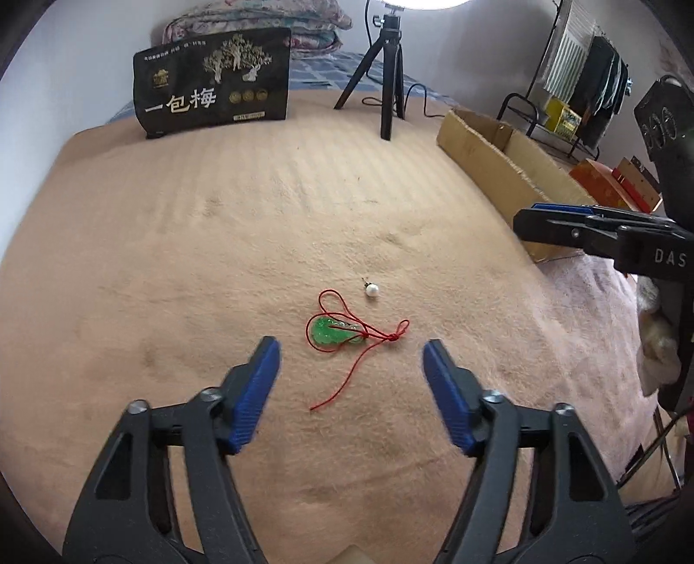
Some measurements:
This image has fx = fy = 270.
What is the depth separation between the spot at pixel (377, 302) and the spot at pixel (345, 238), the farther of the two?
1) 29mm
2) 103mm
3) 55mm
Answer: 1
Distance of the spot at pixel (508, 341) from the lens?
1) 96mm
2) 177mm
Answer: 2
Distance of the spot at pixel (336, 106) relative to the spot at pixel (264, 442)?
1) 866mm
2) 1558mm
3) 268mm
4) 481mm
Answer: 4
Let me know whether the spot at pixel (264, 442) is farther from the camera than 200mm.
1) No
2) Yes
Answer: 1
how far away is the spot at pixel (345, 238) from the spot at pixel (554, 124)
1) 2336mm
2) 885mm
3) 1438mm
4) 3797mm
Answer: 1
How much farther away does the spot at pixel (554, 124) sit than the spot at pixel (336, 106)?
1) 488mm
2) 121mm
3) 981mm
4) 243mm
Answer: 3
